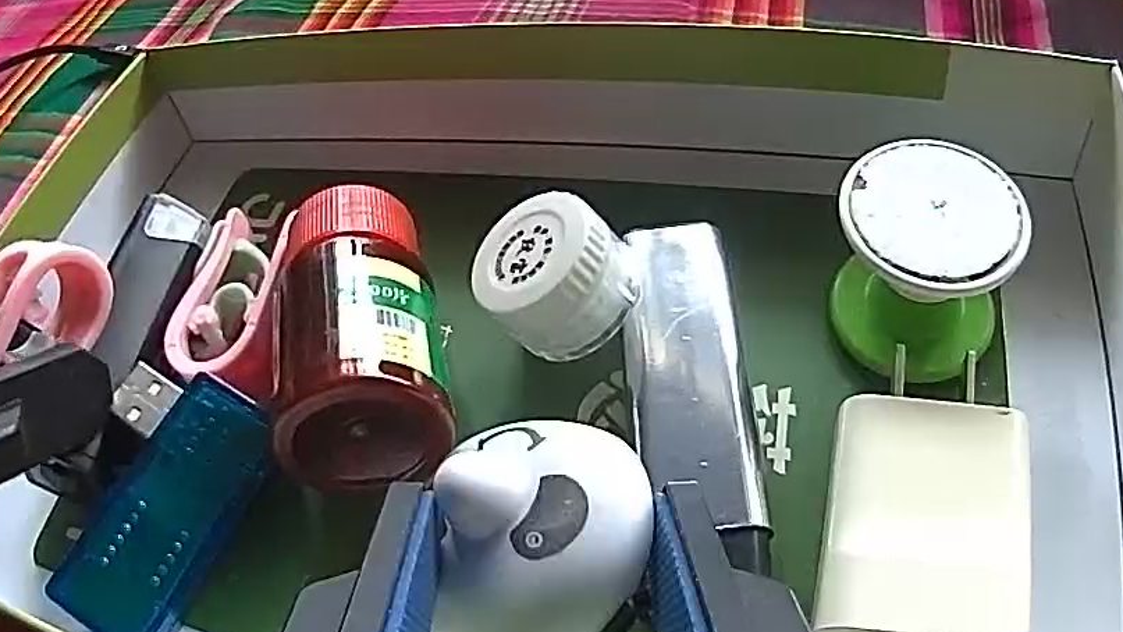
Question: Can I get the width of the white round cap near (551, 274)?
A. 48 mm
B. 30 mm
Answer: B

Question: Camera distance of the green-rimmed box near (736, 130)?
A. 401 mm
B. 183 mm
Answer: B

Question: Distance of the white round cap near (551, 274) relative to the green-rimmed box near (736, 130)?
A. 89 mm
B. 63 mm
Answer: B

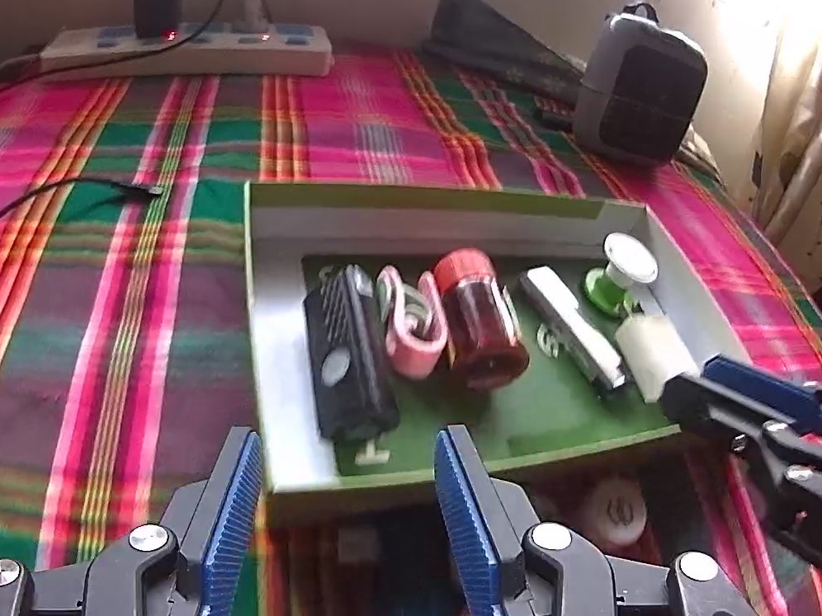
Question: Can I get the width of the red-capped jar?
A. 44 mm
B. 118 mm
C. 72 mm
D. 27 mm
Answer: D

Question: Camera distance of the pink clip near (411, 353)?
A. 100 mm
B. 196 mm
C. 385 mm
D. 51 mm
Answer: B

Question: Distance of the plaid cloth near (72, 375) relative to the tray near (549, 420)?
A. 199 mm
B. 344 mm
Answer: A

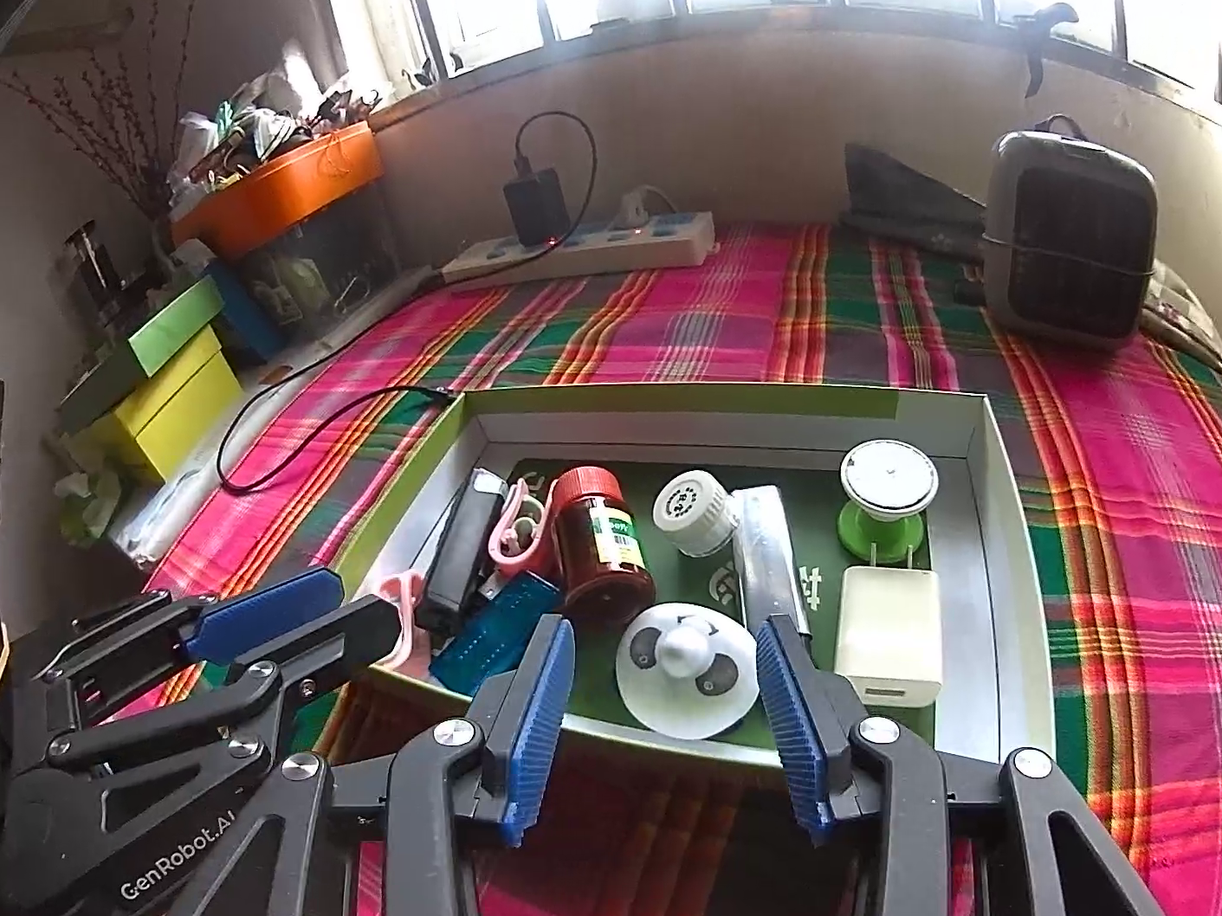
Question: Camera distance of the white round cap near (695, 511)?
A. 183 mm
B. 100 mm
Answer: A

Question: Distance of the green-rimmed box near (785, 436) relative to the white round cap near (695, 511)?
A. 125 mm
B. 63 mm
Answer: B

